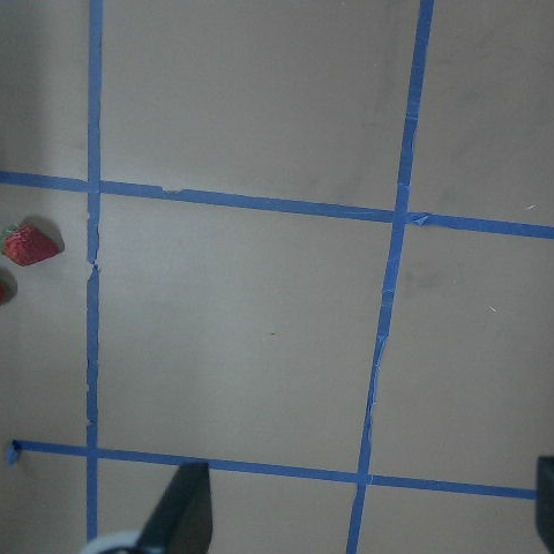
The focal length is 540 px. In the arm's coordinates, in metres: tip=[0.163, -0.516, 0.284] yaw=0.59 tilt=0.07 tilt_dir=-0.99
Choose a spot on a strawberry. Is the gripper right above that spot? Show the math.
Strawberry: pixel (25, 245)
Where the gripper would land: (347, 290)
Error right in the image ≈ -0.243 m
Error up in the image ≈ 0.046 m
Image right, in the arm's axes = (cos(yaw), sin(yaw)) = (cos(0.59), sin(0.59)) = (0.831, 0.556)
Image up, in the arm's axes = (-sin(yaw), cos(yaw)) = (-0.556, 0.831)
Move = error right × image right + error up × image up = -0.243 × (0.831, 0.556) + 0.046 × (-0.556, 0.831) = (-0.228, -0.097) m
Goal = tip + move = (0.163, -0.516) + (-0.228, -0.097) = (-0.065, -0.613) m
Distance to move = √((-0.228)² + (-0.097)²) = 0.248 m
Lined up (within 0.02 m)? 0.248 ≥ 0.02, so no
